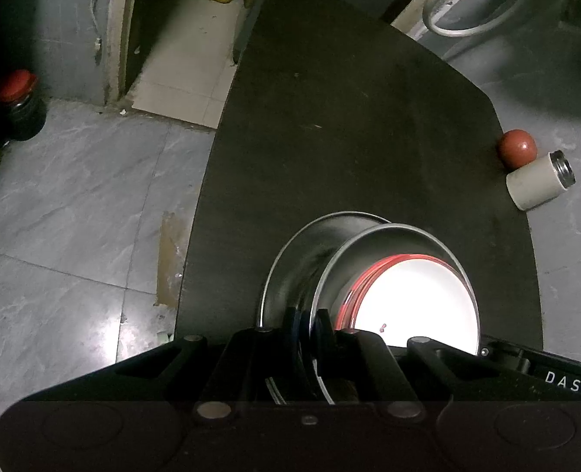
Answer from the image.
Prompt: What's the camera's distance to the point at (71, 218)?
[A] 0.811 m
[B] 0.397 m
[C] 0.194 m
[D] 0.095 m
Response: A

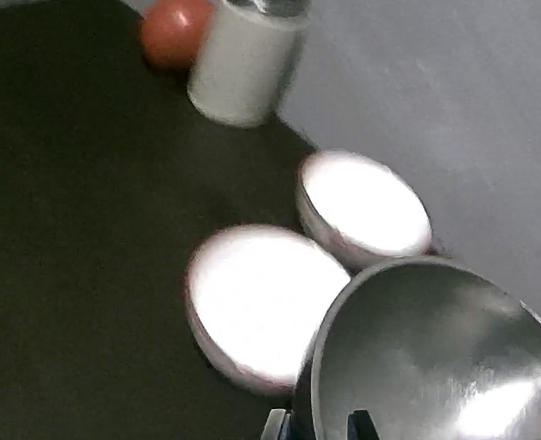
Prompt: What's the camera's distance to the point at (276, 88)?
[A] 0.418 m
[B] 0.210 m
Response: A

